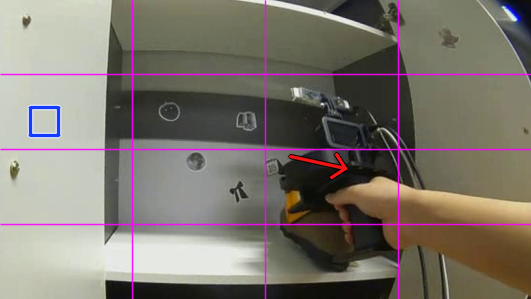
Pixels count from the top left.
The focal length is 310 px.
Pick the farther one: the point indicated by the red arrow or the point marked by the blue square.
The point indicated by the red arrow is deeper.

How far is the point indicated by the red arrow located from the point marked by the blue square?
Somewhere around 0.287 meters.

